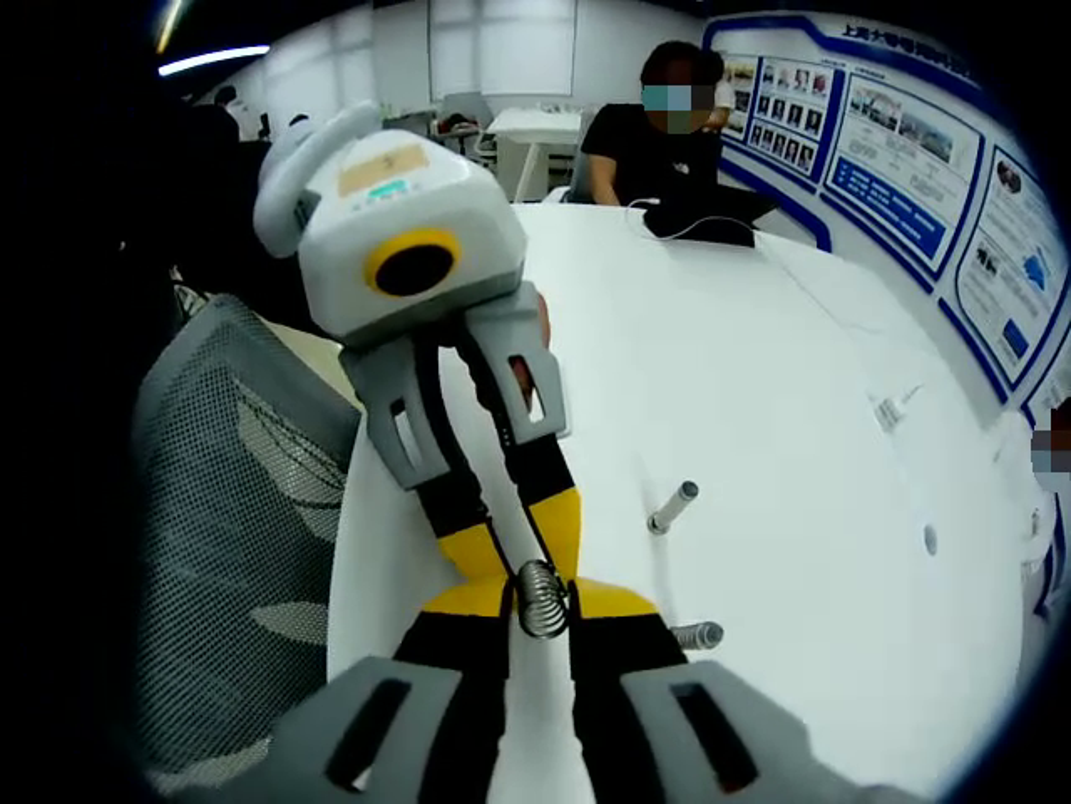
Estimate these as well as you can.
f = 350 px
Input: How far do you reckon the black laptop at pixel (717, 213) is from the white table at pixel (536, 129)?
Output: Somewhere around 141.7 centimetres.
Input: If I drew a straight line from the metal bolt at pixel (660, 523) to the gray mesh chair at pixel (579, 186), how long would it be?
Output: I get 115.9 centimetres.
